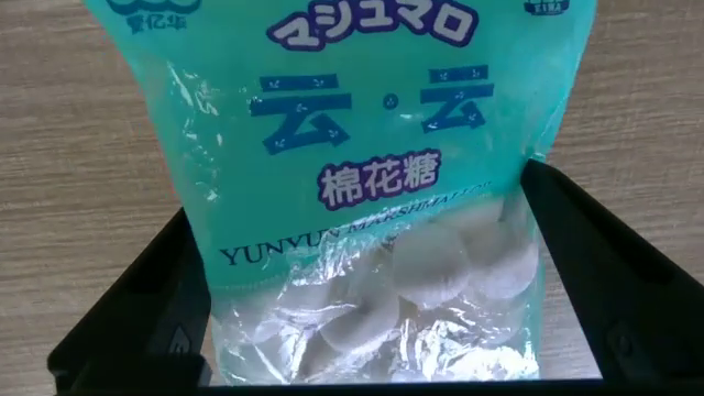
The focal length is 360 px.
Q: What is the depth value of the surface at x=569, y=119? Roughly is fine.
A: Around 13 cm.
Q: How far off is the surface at x=592, y=54 from whoever took this picture? Roughly is fine.
A: Around 12 cm.
Q: Is the surface at x=585, y=254 farther from the camera than the surface at x=156, y=320, or is it the other way around?
A: The surface at x=585, y=254.
Q: How far away from the viewer does the surface at x=594, y=287 sit? Roughly is fine.
A: Around 9 cm.
Q: what is distance between the surface at x=592, y=54 and the surface at x=594, y=287
Roughly is fine.
A: Around 8 cm.
